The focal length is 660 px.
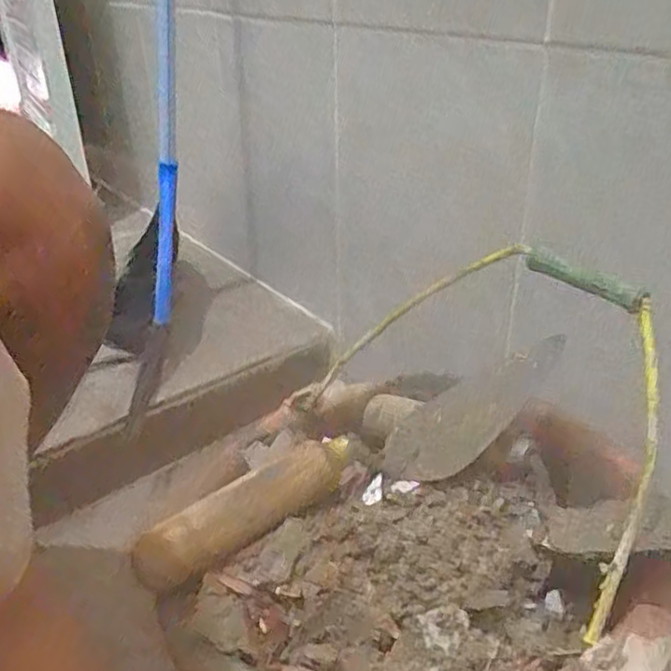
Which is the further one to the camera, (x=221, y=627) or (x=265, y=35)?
(x=265, y=35)

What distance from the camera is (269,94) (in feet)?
2.621

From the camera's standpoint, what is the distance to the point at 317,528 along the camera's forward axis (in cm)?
35.9

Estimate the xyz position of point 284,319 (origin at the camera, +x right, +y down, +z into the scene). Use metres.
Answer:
(-0.068, -0.022, 0.870)

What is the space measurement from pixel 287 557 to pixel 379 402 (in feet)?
0.517

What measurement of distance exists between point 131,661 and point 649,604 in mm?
257

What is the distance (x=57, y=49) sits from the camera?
1.027m

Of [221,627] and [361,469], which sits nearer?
[221,627]

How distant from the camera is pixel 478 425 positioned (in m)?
0.394

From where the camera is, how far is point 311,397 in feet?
1.540

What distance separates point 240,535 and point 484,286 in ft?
0.981

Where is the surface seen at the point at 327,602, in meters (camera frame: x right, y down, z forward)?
(-0.004, 0.134, 0.330)

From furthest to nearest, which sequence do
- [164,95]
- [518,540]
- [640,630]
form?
[164,95], [518,540], [640,630]

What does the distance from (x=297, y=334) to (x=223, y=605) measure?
1.694 feet

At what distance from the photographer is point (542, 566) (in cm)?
36.7

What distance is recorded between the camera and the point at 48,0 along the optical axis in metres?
1.000

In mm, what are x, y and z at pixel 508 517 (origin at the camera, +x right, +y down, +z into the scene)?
(99, 103, 373)

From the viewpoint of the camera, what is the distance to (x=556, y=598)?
1.200 feet

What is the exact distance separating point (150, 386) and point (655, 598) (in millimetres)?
536

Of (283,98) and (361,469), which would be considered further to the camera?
(283,98)

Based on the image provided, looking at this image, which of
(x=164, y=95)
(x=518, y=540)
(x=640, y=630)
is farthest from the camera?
(x=164, y=95)

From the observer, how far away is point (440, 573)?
0.327 m

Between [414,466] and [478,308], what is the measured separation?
0.701 feet
